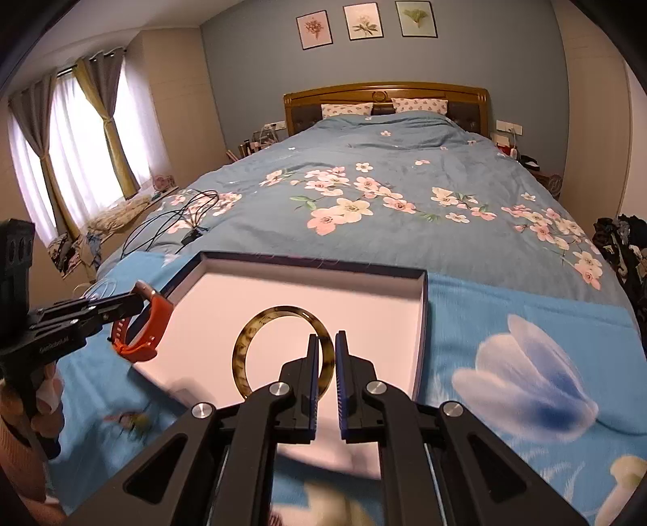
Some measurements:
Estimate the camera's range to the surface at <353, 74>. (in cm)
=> about 157.7 cm
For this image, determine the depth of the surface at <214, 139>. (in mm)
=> about 2317 mm
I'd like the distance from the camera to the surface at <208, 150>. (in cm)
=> about 229.0 cm
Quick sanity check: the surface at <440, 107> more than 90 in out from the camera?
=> no
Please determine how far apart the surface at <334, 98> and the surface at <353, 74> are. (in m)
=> about 0.300 m
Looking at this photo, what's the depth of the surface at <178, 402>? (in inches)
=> about 7.2 in
